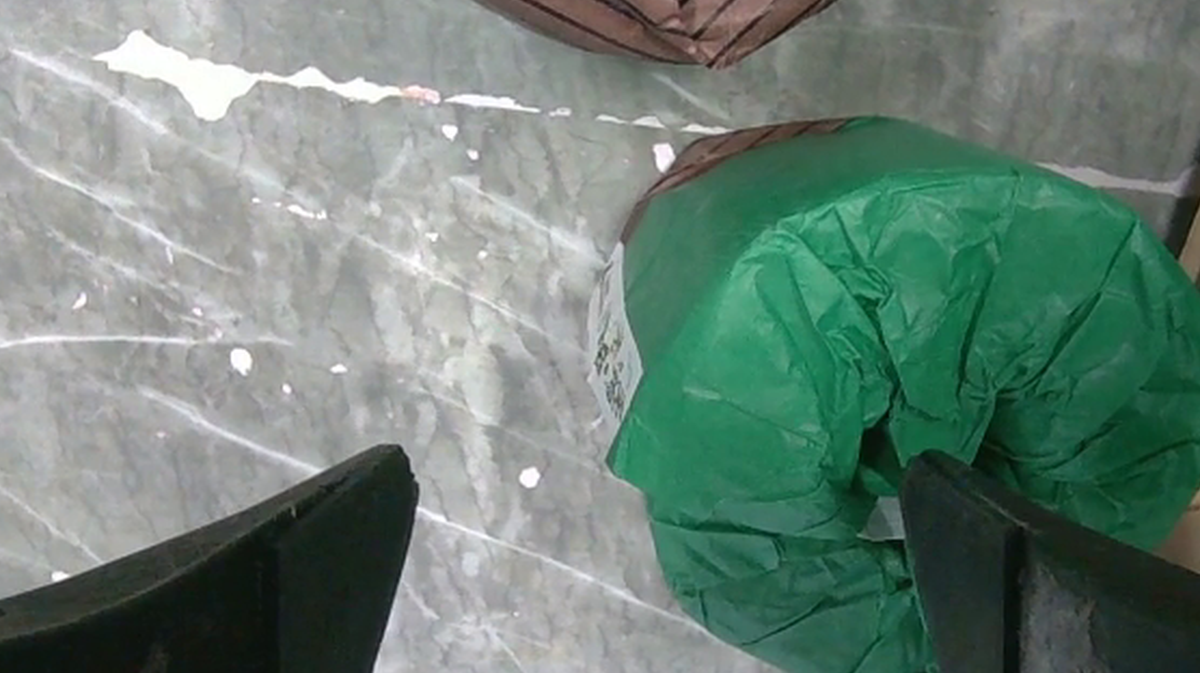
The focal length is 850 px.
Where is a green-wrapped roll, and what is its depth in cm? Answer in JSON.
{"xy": [834, 300], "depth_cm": 14.0}
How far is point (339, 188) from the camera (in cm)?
23.9
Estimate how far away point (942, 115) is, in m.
0.244
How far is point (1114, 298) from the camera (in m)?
0.146
